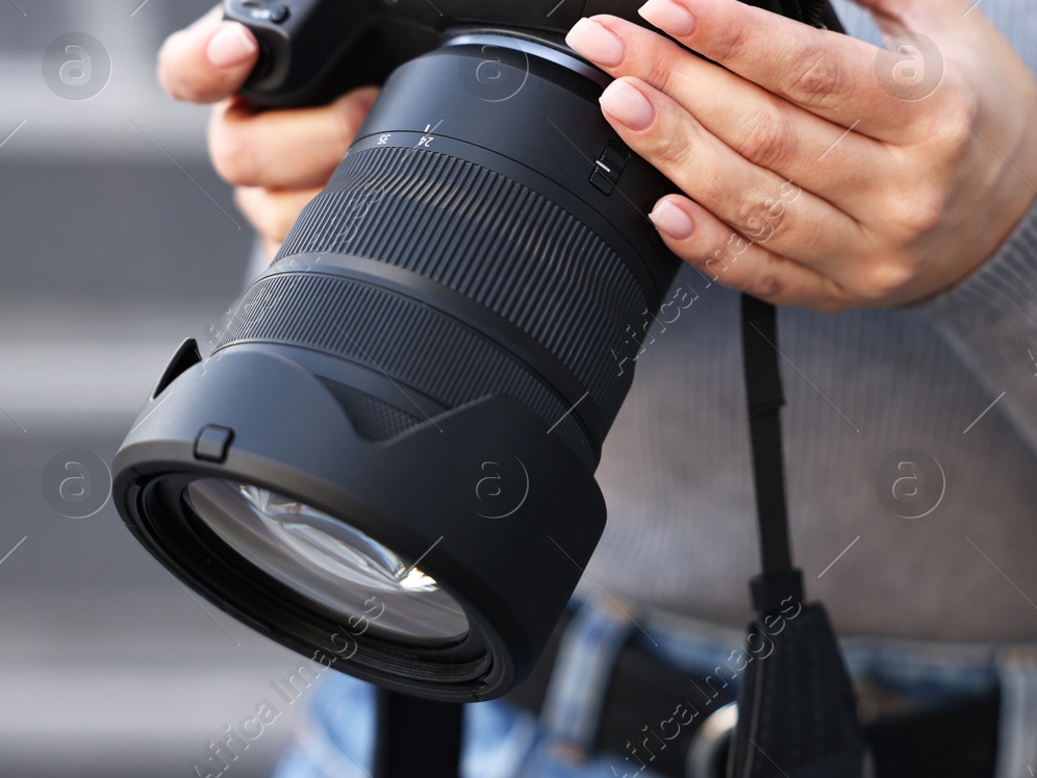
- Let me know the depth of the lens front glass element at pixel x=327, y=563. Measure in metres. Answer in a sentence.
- Along the camera's viewing axis, the lens front glass element at pixel x=327, y=563 is 0.387 metres out.
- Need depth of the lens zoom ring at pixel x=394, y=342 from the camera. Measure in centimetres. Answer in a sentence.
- The z-distance from the camera to the lens zoom ring at pixel x=394, y=342 is 34.8 centimetres.
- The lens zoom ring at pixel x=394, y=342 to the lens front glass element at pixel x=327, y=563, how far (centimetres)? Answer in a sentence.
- The straight-line distance between the lens zoom ring at pixel x=394, y=342 and the lens front glass element at pixel x=327, y=563 is 6.6 centimetres.
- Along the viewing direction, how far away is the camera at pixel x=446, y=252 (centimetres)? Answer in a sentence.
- From where the picture was taken, the camera at pixel x=446, y=252 is about 36.2 centimetres away.
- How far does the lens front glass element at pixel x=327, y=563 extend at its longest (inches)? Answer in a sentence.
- The estimate for the length of the lens front glass element at pixel x=327, y=563 is 2.7 inches.
